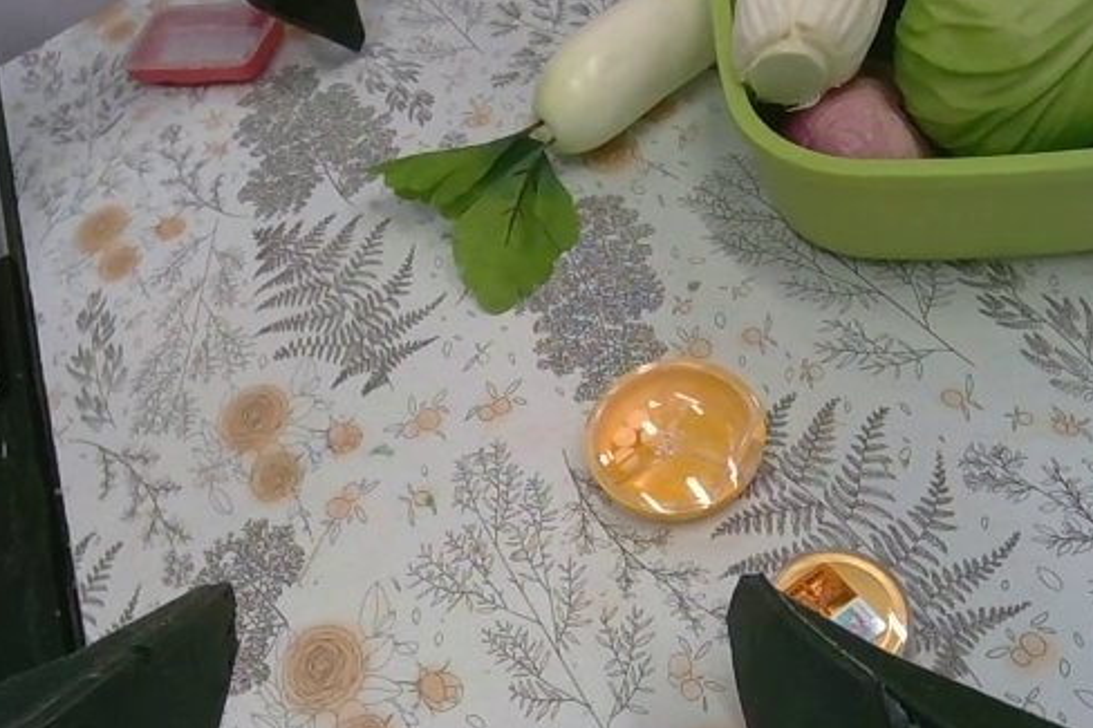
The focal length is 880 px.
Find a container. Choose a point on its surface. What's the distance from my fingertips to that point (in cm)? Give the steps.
Where the fingertips would meet: at (483, 604), depth: about 14.9 cm
Container: at (677, 431), depth: about 37.6 cm
Ahead = object depth - fingertip depth = 37.6 - 14.9 = 22.7 cm
Right of the fingertips: about 8.1 cm
Down from the fingertips: about -4.5 cm
Distance = sqrt(ahead^2 + right^2 + down^2) = sqrt(22.7^2 + 8.1^2 + (-4.5)^2) = 24.5 cm
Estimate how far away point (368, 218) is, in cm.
50.4
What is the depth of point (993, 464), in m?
0.345
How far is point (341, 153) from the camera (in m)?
0.537
